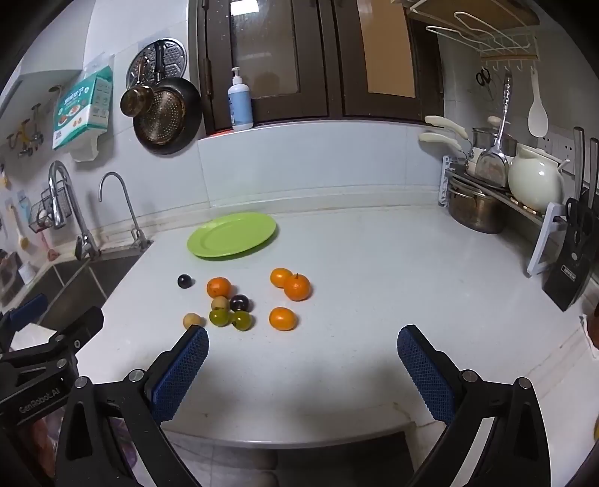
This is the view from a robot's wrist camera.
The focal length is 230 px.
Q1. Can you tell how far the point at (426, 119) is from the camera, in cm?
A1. 46.9 cm.

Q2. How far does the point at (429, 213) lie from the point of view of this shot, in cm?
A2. 58.9 cm.

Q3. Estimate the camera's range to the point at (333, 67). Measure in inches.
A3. 19.1 in.

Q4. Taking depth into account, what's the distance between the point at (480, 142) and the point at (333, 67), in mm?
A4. 454 mm.

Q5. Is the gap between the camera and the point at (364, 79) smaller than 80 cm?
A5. Yep.

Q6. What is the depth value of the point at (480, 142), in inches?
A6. 16.5 in.

